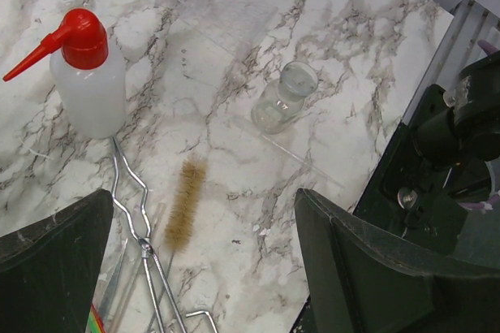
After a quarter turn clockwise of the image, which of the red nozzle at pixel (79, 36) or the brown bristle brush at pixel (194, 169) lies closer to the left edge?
the brown bristle brush
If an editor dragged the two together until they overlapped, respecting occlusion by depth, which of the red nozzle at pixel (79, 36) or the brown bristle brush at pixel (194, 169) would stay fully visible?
the red nozzle
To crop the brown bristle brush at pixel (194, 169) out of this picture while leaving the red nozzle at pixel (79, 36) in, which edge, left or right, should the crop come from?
right
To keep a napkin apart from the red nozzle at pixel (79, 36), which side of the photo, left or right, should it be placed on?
right
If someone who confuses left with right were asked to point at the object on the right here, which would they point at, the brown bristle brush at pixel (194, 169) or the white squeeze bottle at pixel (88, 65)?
the white squeeze bottle
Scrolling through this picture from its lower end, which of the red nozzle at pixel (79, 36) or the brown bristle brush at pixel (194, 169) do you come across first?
the brown bristle brush
